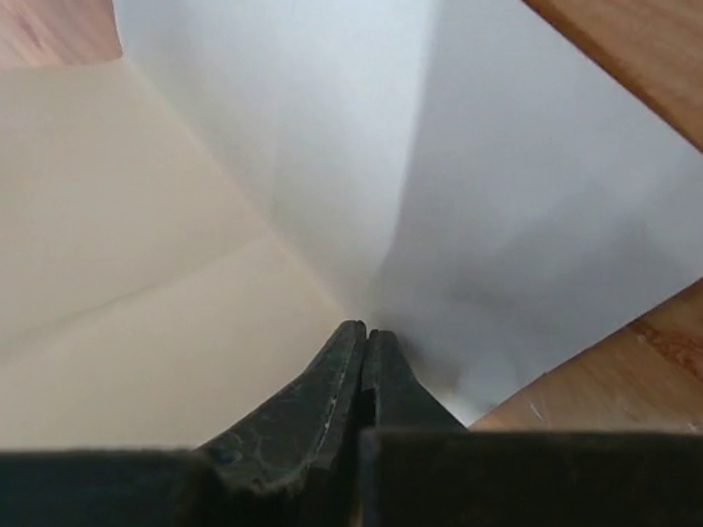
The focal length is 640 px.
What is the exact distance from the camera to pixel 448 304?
11.8cm

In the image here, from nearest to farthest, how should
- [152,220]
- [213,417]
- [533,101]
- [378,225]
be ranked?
[533,101], [378,225], [213,417], [152,220]

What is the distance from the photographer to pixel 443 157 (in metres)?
0.097

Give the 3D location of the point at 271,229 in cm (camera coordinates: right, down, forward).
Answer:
(-2.0, -0.9, 16.4)

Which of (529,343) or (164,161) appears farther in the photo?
(164,161)

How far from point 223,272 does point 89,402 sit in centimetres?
4.2

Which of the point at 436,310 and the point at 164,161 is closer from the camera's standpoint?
the point at 436,310

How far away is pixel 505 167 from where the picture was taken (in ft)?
0.290

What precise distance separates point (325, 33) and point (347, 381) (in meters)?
0.057

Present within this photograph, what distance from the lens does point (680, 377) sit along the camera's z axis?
0.282ft

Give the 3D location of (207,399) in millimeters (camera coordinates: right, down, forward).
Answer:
(-32, 31, 145)

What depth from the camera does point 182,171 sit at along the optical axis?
172 millimetres

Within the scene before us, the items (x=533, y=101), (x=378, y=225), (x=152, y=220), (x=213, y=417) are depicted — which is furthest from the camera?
(x=152, y=220)

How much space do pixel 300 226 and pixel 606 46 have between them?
3.66 inches

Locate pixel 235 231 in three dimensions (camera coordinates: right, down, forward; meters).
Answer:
(-0.029, -0.008, 0.165)

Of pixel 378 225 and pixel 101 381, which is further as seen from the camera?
pixel 101 381

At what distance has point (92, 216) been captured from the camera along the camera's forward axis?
0.543ft

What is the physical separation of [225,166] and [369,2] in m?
0.084

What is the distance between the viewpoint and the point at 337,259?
5.65 inches

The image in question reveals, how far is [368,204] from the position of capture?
12.1 cm

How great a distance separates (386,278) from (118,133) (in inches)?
3.68

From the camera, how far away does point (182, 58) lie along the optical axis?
0.499 feet
